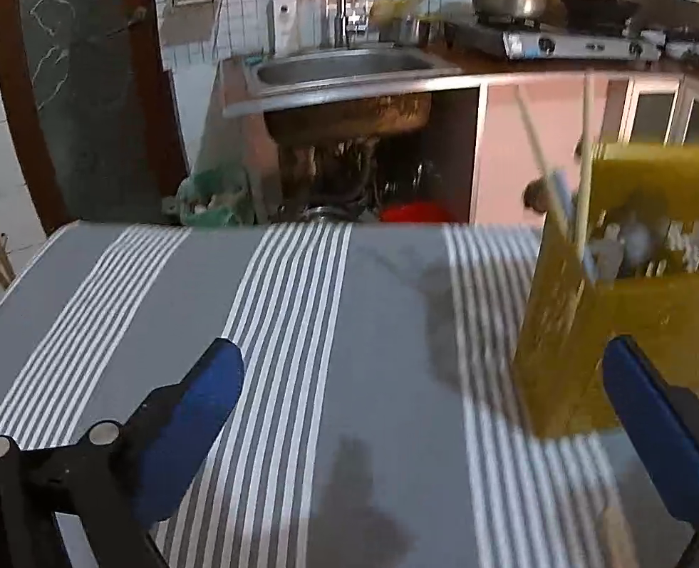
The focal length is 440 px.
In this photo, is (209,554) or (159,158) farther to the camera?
(159,158)

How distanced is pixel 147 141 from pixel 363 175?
77.7cm

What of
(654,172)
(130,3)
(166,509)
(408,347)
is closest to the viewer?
(166,509)

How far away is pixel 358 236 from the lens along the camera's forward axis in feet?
1.373

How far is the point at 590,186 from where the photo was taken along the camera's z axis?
0.207 m

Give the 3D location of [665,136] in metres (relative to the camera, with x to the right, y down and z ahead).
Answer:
(1.184, -0.529, 1.276)

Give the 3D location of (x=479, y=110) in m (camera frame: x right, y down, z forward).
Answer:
(0.320, -0.434, 1.008)

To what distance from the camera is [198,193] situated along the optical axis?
1365 millimetres

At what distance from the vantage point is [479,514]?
218 mm

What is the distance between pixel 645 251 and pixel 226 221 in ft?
3.649

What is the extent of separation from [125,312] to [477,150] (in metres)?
0.977

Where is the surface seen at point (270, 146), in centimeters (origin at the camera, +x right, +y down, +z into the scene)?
(-20.7, -34.1, 106.7)

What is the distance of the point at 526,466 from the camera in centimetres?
23.7

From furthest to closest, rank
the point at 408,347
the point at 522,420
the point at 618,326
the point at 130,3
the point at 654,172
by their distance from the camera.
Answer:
1. the point at 130,3
2. the point at 408,347
3. the point at 522,420
4. the point at 654,172
5. the point at 618,326

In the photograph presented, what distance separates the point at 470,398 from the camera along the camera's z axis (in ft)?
0.920

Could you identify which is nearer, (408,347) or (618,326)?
(618,326)

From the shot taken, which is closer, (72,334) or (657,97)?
(72,334)

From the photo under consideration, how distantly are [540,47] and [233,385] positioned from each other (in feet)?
4.061

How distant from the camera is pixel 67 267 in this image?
407mm

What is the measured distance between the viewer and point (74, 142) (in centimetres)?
129.3

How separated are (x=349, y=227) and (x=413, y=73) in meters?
0.687

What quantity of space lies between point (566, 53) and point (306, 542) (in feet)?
4.290

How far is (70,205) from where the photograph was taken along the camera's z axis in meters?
1.420
